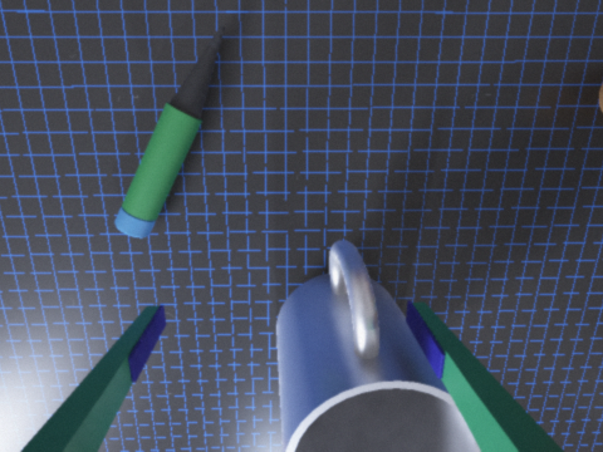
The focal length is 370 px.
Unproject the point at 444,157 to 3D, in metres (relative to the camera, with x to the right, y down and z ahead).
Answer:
(0.079, -0.038, 0.214)

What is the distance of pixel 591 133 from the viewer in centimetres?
21.8

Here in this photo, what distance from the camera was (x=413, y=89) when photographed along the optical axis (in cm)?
20.1

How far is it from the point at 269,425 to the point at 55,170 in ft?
0.69

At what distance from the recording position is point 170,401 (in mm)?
245

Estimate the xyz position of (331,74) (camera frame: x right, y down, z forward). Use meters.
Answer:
(0.015, -0.078, 0.195)

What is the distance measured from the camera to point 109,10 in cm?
17.6

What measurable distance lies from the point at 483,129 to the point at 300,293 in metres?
0.14

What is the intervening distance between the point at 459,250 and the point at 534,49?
11.4cm

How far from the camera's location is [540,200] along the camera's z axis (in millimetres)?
227

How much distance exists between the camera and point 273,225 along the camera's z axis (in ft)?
0.71

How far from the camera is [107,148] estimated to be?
194mm

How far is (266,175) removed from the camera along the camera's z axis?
0.679ft

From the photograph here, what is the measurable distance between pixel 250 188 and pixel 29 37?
0.13 meters
